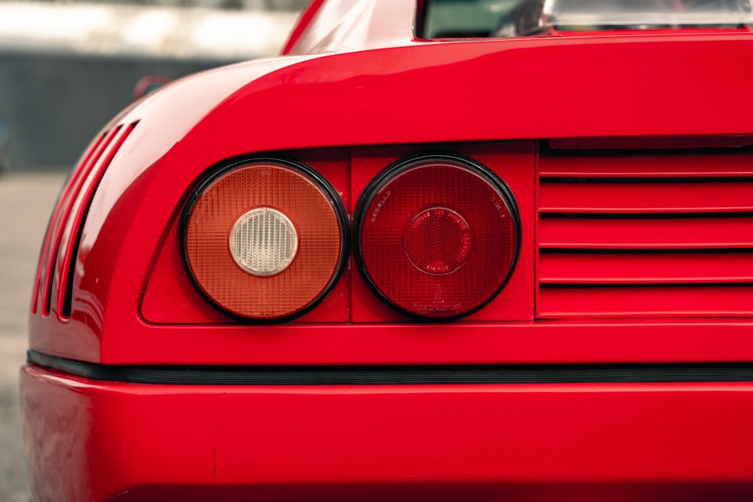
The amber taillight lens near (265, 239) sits 1166 mm from the camera.
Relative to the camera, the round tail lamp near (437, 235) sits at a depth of 1165 mm.
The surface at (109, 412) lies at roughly 1154 mm from the camera.
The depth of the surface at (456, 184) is 1167 mm.
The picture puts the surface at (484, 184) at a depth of 1165 mm.
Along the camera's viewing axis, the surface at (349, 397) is 1151 mm out.
